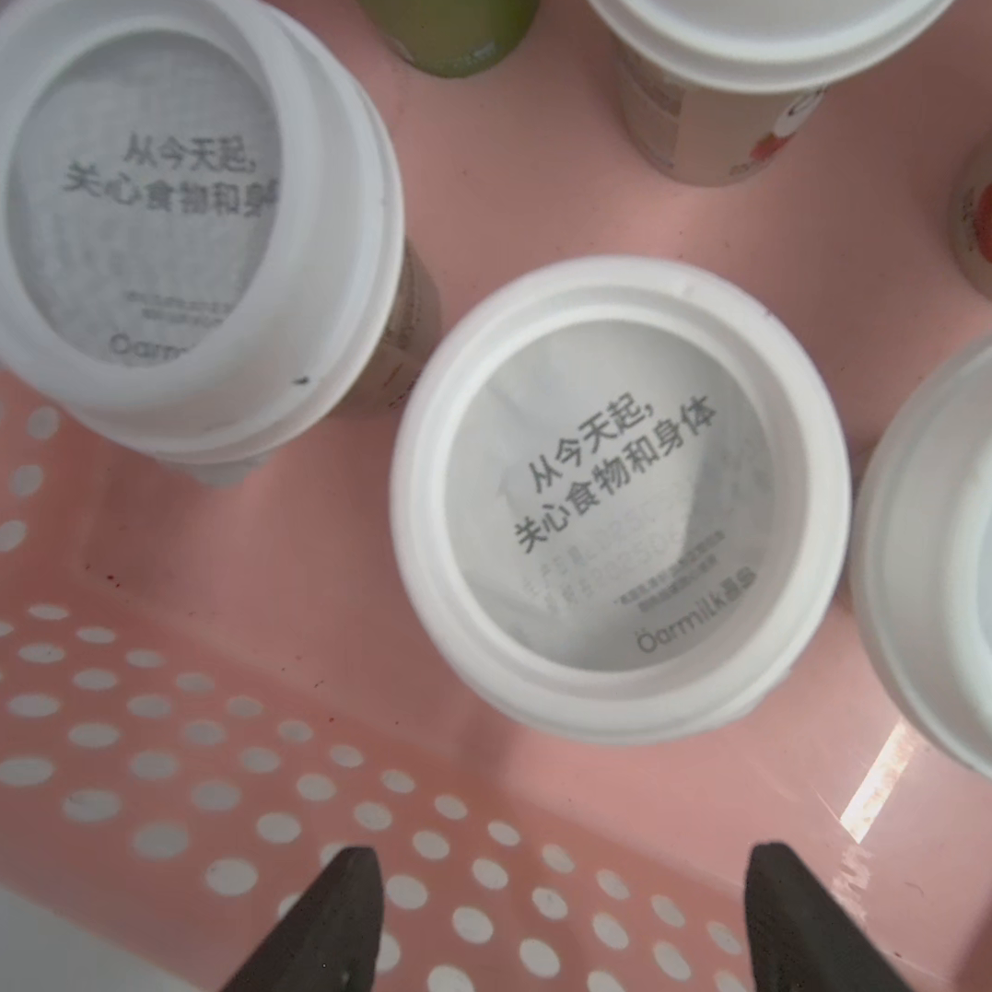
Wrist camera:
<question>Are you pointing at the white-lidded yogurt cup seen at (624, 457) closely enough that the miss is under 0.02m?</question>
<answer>No</answer>
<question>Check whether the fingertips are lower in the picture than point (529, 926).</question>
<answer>No.</answer>
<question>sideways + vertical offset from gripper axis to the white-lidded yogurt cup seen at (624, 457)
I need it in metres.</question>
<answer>The gripper should go 0.016m right and 0.050m up.</answer>
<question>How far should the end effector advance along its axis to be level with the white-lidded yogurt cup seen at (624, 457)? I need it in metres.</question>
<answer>I'd say 0.028m.</answer>
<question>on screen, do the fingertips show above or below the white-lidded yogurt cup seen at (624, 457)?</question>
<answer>In the camera image, the fingertips are below the white-lidded yogurt cup seen at (624, 457).</answer>
